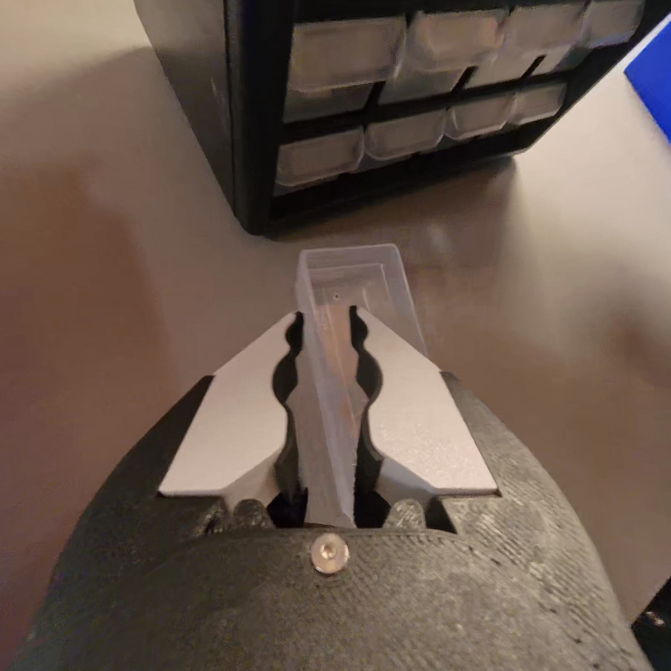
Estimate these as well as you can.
the spot at [660, 62] further than 60 cm from cam
Return a boolean.
false
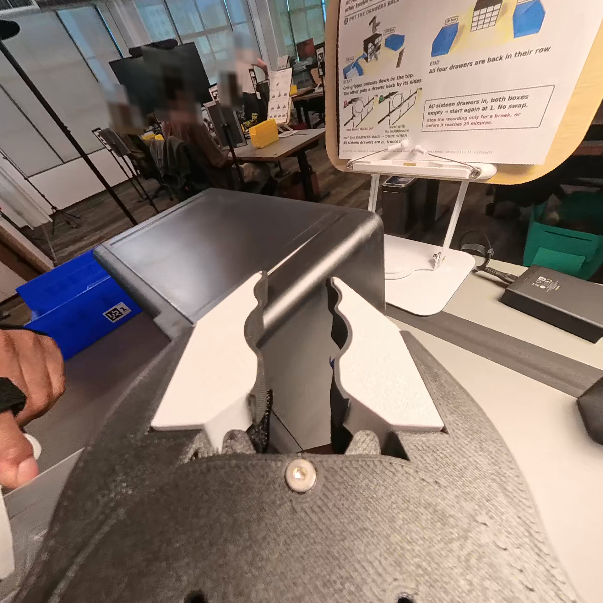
the spot at [600, 423] further than 40 cm from cam
Return a boolean.
false
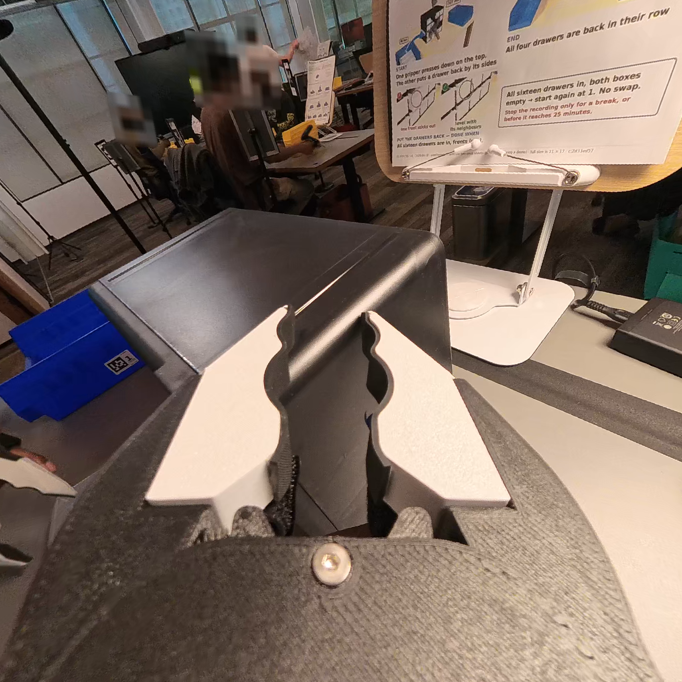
the spot at [536, 519] further than 3 cm from cam
Return a boolean.
true
